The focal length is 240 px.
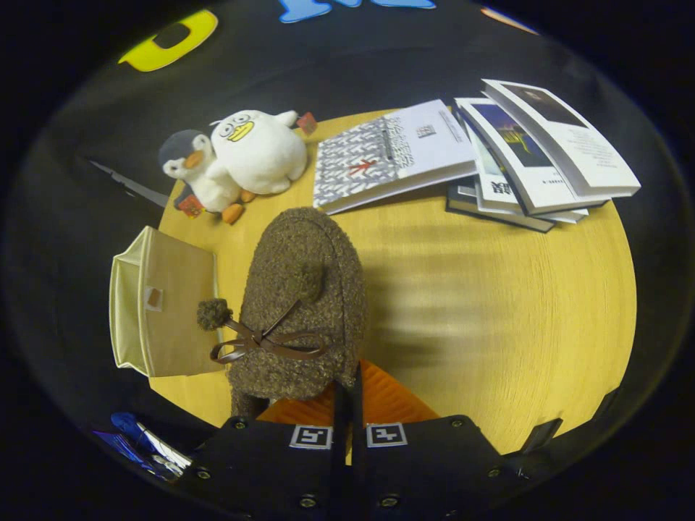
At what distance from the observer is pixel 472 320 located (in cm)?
27.2

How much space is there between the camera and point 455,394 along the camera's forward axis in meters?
0.247

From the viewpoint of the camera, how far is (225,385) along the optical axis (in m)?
0.354

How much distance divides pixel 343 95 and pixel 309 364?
0.649 meters

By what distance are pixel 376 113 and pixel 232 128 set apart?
0.321 m

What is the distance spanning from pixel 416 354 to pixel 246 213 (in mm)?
427

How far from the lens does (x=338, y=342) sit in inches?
4.54

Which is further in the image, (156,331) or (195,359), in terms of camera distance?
(195,359)

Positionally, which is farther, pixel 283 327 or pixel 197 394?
pixel 197 394

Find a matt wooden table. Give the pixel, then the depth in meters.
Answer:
[502,311], 0.261 meters

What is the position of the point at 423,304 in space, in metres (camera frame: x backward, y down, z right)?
(-0.299, 0.066, 0.101)

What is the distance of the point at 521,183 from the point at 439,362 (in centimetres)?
28.0

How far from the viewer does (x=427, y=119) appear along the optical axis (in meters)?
0.287

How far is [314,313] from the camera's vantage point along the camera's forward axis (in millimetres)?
124

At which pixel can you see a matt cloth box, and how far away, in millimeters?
(165, 304), 288 millimeters

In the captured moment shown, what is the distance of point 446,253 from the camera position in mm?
307

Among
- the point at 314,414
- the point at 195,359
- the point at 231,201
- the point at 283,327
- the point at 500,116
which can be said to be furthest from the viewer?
the point at 231,201

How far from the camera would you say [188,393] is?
1.231 ft

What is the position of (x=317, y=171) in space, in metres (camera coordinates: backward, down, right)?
(-0.382, -0.176, -0.051)

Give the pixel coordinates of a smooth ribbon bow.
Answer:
[262,341]
